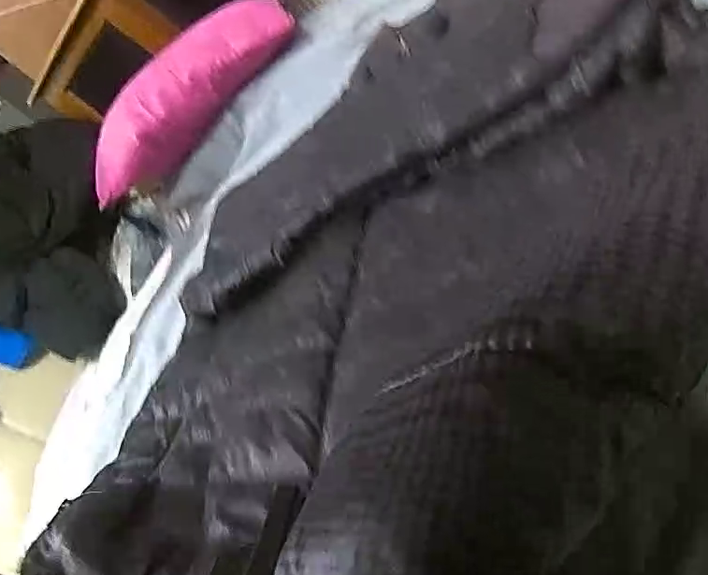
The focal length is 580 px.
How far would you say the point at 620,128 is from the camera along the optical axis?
23.4 centimetres

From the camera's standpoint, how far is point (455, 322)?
0.236 meters

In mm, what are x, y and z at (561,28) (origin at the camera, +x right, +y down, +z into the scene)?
(108, -140, 270)

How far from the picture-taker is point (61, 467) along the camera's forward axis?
0.757 meters

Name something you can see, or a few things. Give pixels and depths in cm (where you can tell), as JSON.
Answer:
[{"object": "pink pillow", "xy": [193, 93], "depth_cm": 78.0}, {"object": "jacket", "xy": [501, 298]}]

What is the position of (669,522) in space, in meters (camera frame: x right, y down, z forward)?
(0.086, 0.062, 0.131)

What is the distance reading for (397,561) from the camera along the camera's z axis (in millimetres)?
81

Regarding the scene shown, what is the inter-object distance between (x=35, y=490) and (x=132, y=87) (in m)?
0.648

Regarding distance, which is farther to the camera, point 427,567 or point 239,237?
point 239,237

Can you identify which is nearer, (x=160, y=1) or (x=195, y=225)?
(x=195, y=225)

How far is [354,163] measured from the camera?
361 millimetres

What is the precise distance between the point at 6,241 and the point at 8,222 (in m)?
0.038

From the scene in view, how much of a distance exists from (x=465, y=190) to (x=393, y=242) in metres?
0.050

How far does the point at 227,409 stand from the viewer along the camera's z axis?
0.349m

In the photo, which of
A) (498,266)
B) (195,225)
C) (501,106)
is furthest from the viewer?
(195,225)

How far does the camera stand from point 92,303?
34.00 inches

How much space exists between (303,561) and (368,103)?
14.41 inches

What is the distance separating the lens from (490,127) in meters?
0.298
